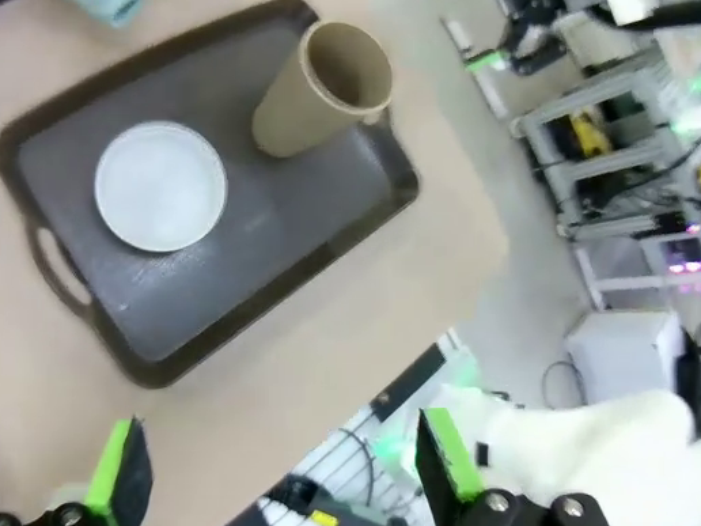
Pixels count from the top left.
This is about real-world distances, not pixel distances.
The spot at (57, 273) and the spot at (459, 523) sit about 425 millimeters from each other.
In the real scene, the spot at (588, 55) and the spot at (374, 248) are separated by 2664 millimeters, point to point.
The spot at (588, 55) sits 2498 millimeters from the camera.
